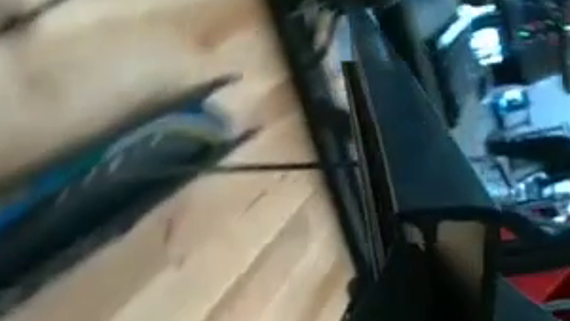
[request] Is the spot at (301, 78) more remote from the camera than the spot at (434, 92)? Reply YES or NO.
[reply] NO
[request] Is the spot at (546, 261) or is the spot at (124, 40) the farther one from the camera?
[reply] the spot at (546, 261)
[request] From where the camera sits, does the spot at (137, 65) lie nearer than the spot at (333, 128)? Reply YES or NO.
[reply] YES
